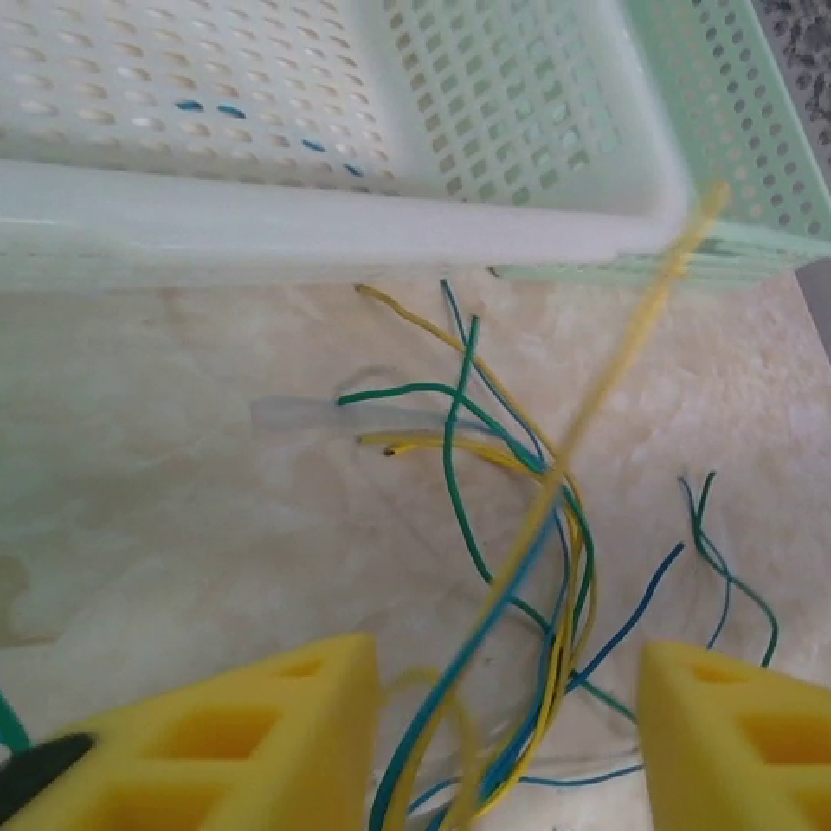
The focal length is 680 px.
1. how far do I still have to push forward to be even with the white basket at (307, 217)
Around 0.068m forward.
2. Can you confirm the white basket at (307, 217) lies to the right of the end effector? True or false?
false
3. In the gripper's own coordinates, how far up or down is the white basket at (307, 217) from its approach axis?
You need 0.049m up.
